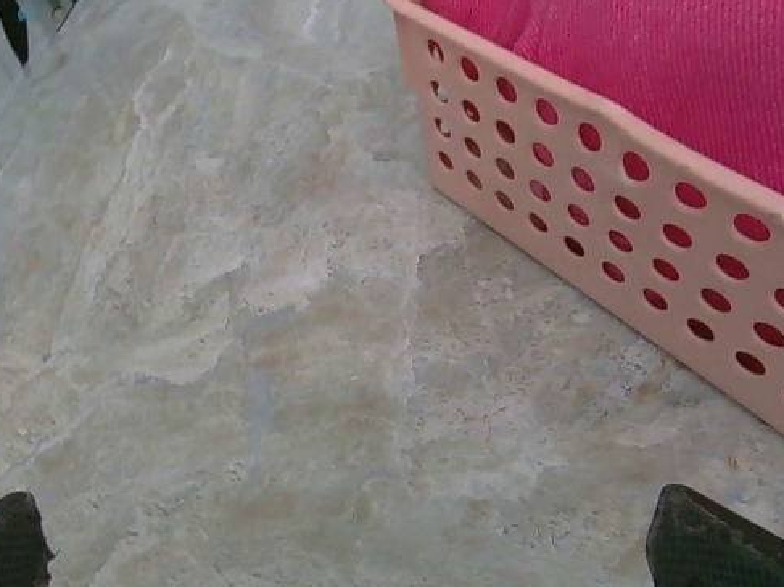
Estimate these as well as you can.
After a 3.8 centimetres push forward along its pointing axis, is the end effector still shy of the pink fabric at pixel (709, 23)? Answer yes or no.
yes

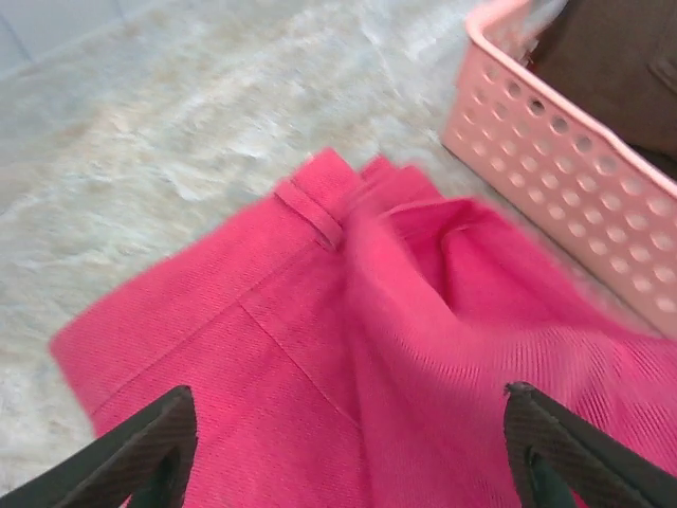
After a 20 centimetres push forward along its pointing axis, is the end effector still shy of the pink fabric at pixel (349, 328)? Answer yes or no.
no

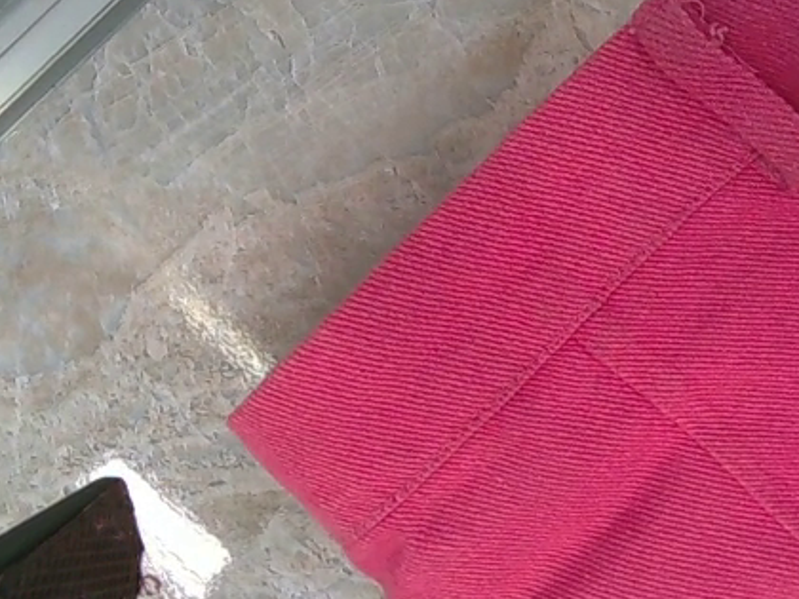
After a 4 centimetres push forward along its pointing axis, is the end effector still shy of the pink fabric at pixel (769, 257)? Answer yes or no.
yes

